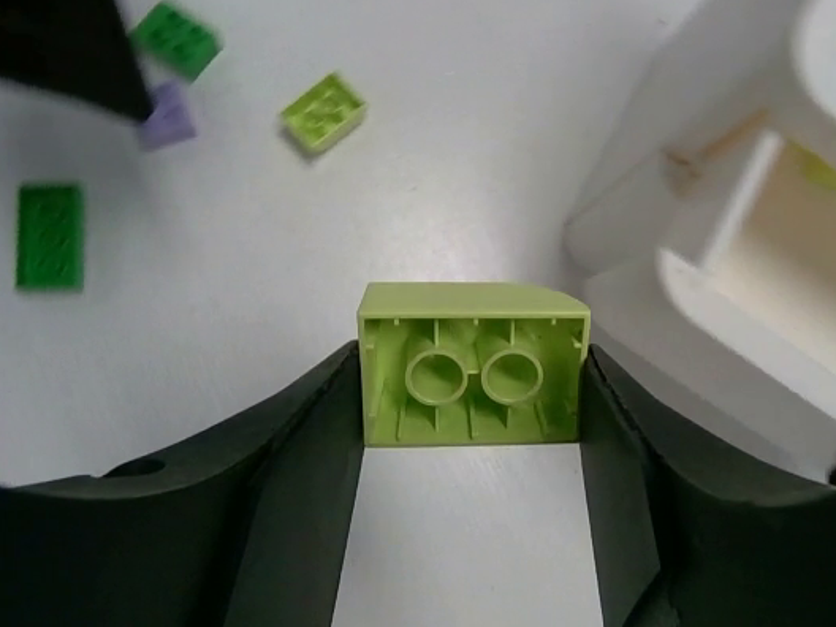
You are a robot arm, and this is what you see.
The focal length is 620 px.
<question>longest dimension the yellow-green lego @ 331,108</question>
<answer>0.051 m.</answer>
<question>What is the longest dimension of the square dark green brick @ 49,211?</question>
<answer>0.062 m.</answer>
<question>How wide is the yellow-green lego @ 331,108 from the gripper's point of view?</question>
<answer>0.036 m.</answer>
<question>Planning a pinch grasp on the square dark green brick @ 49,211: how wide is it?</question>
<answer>0.036 m.</answer>
